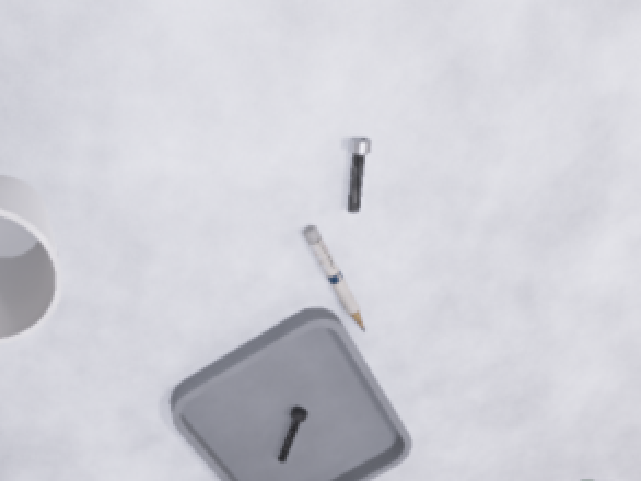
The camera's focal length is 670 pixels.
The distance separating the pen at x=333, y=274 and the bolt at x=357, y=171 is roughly 6.4 centimetres.
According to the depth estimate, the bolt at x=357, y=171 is 39.8 centimetres from the camera.
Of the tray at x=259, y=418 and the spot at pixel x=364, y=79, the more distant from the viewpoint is the tray at x=259, y=418.
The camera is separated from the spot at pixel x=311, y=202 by 40.7 centimetres.
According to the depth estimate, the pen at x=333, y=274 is 42.0 centimetres from the camera.
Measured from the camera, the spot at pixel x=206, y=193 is 38.5 centimetres away.
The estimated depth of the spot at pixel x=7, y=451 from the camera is 41.2 centimetres.
